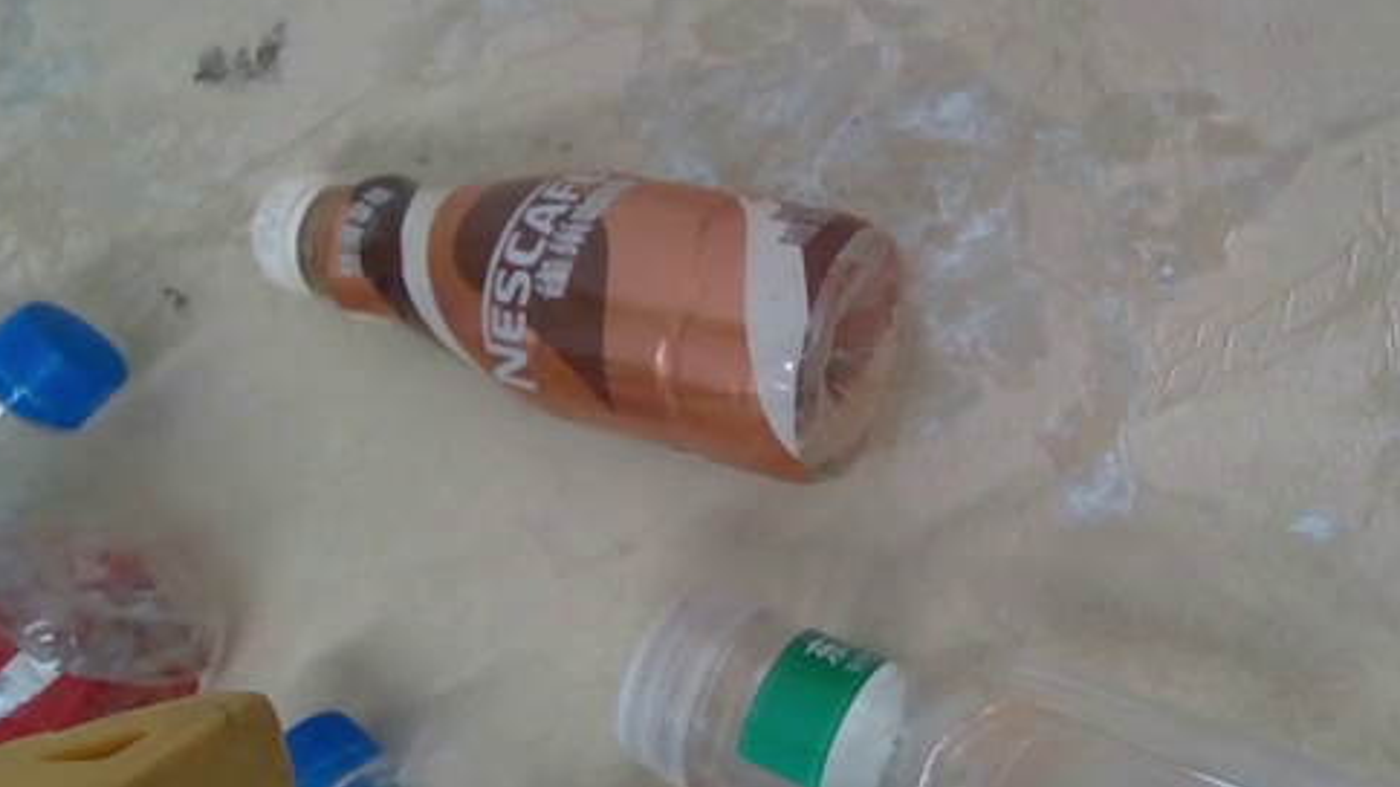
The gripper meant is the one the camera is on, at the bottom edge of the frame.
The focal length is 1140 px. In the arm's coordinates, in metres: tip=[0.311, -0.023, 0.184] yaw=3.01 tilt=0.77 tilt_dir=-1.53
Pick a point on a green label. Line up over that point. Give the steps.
Green label: pixel (822, 672)
Where the gripper would land: (968, 714)
Offset right in the picture: about -0.029 m
Offset up in the picture: about 0.007 m
Picture right, in the arm's axes = (cos(yaw), sin(yaw)) = (cos(3.01), sin(3.01)) = (-0.991, 0.131)
Picture up, in the arm's axes = (-sin(yaw), cos(yaw)) = (-0.131, -0.991)
Move = offset right * picture right + offset up * picture up = -0.029 * (-0.991, 0.131) + 0.007 * (-0.131, -0.991) = (0.028, -0.011) m
Goal = tip + move = (0.311, -0.023) + (0.028, -0.011) = (0.339, -0.034) m
Distance to move = sqrt(0.028^2 + (-0.011)^2) = 0.030 m
Lined up already (within 0.02 m)? 0.030 >= 0.02, so no
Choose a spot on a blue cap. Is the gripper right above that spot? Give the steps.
Blue cap: pixel (44, 363)
Where the gripper would land: (968, 714)
Offset right in the picture: about -0.223 m
Offset up in the picture: about 0.079 m
Picture right, in the arm's axes = (cos(yaw), sin(yaw)) = (cos(3.01), sin(3.01)) = (-0.991, 0.131)
Picture up, in the arm's axes = (-sin(yaw), cos(yaw)) = (-0.131, -0.991)
Move = offset right * picture right + offset up * picture up = -0.223 * (-0.991, 0.131) + 0.079 * (-0.131, -0.991) = (0.211, -0.108) m
Goal = tip + move = (0.311, -0.023) + (0.211, -0.108) = (0.522, -0.131) m
Distance to move = sqrt(0.211^2 + (-0.108)^2) = 0.237 m
Lined up (within 0.02 m)? 0.237 >= 0.02, so no
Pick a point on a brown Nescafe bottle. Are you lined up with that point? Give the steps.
Brown Nescafe bottle: pixel (718, 325)
Where the gripper would land: (968, 714)
Offset right in the picture: about -0.045 m
Offset up in the picture: about 0.072 m
Picture right, in the arm's axes = (cos(yaw), sin(yaw)) = (cos(3.01), sin(3.01)) = (-0.991, 0.131)
Picture up, in the arm's axes = (-sin(yaw), cos(yaw)) = (-0.131, -0.991)
Move = offset right * picture right + offset up * picture up = -0.045 * (-0.991, 0.131) + 0.072 * (-0.131, -0.991) = (0.035, -0.077) m
Goal = tip + move = (0.311, -0.023) + (0.035, -0.077) = (0.346, -0.100) m
Distance to move = sqrt(0.035^2 + (-0.077)^2) = 0.085 m
Lined up (within 0.02 m)? 0.085 >= 0.02, so no
